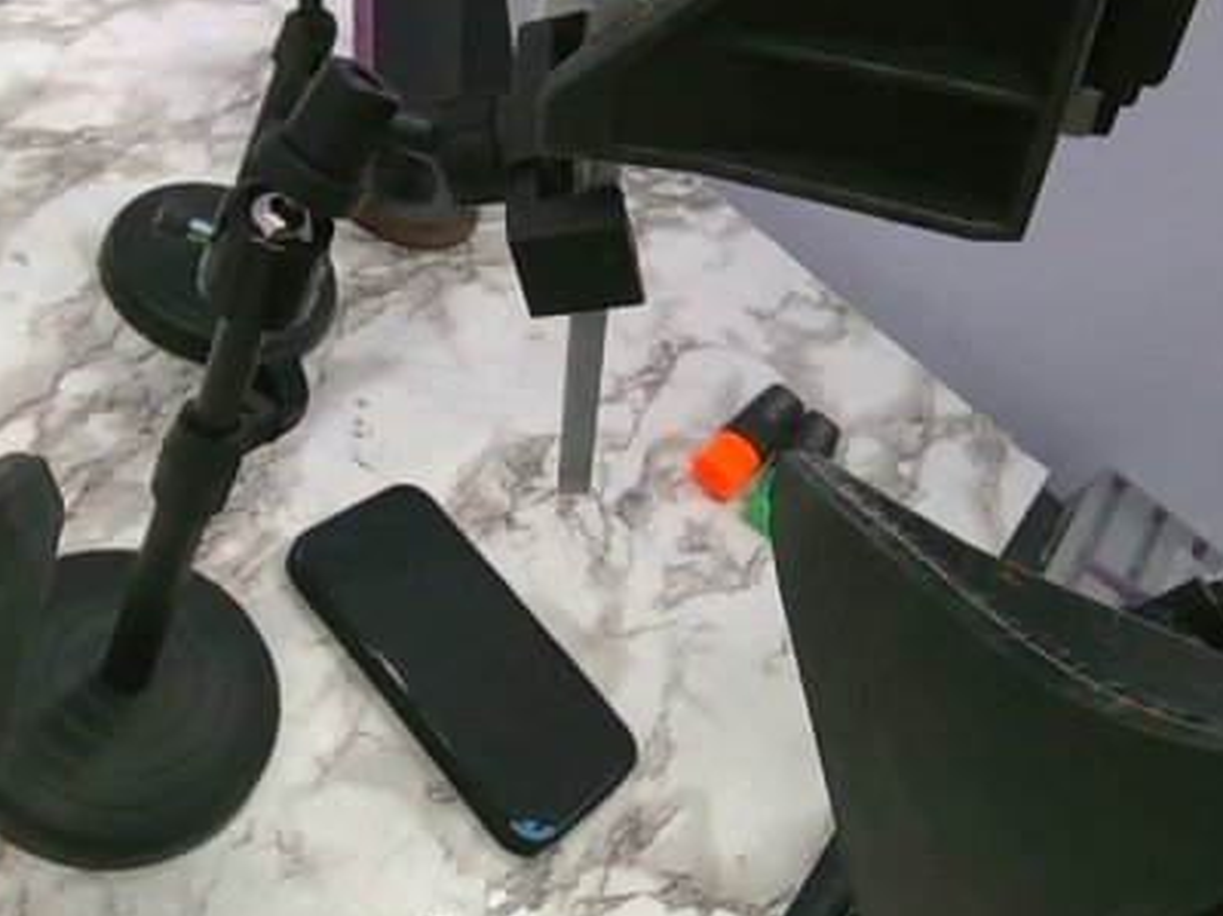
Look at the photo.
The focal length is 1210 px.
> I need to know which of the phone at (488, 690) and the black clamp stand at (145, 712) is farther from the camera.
phone
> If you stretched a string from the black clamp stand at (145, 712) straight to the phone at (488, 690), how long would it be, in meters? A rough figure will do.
0.13
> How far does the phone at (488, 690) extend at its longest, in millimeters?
148
